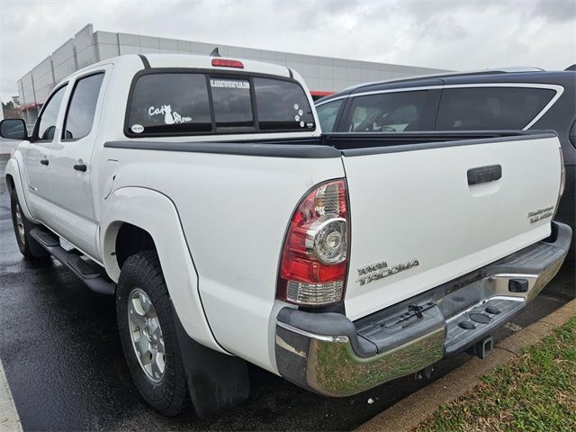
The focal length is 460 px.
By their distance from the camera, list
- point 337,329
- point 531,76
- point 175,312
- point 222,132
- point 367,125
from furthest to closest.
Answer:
point 367,125 → point 531,76 → point 222,132 → point 175,312 → point 337,329

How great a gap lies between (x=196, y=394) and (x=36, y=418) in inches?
41.7

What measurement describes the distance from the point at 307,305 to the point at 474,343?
3.19ft

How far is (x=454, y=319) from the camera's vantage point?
2.30 m

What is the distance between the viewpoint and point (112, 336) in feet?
11.4

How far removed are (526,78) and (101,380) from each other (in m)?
4.34

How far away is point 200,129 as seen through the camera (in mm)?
3326

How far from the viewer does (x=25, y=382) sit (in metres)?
2.89

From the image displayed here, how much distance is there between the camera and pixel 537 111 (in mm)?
4062

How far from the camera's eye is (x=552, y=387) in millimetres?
2588

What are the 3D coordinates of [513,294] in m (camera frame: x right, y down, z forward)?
(1.24, 0.43, 2.51)

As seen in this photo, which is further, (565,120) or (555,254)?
(565,120)

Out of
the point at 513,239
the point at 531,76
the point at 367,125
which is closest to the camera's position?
the point at 513,239

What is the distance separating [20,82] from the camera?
4250cm

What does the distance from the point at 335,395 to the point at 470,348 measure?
964 mm

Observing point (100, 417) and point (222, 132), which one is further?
point (222, 132)

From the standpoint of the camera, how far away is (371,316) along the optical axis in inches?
74.4

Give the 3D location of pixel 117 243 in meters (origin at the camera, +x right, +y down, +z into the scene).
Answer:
(-1.11, 0.18, 2.96)

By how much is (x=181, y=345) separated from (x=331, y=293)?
2.81 ft

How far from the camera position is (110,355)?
3.19 m

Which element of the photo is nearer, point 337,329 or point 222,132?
point 337,329

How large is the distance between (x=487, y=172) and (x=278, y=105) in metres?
2.12

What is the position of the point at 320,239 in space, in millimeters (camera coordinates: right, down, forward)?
(118, 86, 1646)
